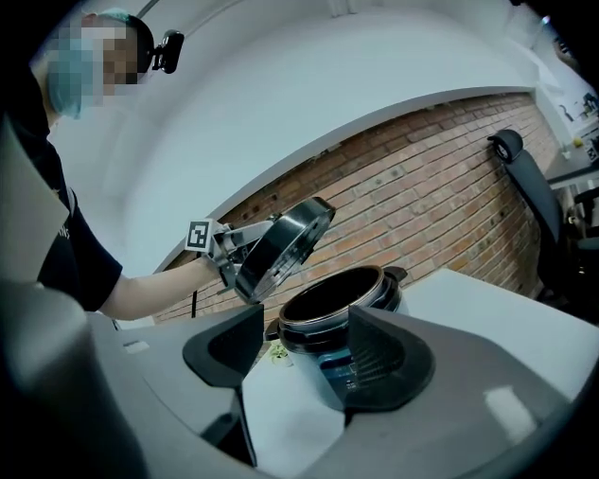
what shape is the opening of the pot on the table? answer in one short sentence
the pot's opening is round.
Does the spot at (327, 185) fall at a range of less than 0.4 m from the camera?
no
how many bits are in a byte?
eight bits
Tell me the distance between the camera and the spot at (207, 136). I need it in meters.
0.679 m
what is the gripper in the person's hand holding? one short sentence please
it's holding a round, dark lid.
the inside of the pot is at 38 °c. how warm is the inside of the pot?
38 °c
Looking at this photo, would you say the lid at (277, 249) is nearer to the camera than the spot at (334, 261)?
yes
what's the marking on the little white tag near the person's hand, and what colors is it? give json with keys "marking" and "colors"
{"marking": "square blocky code marker", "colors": ["black", "white"]}
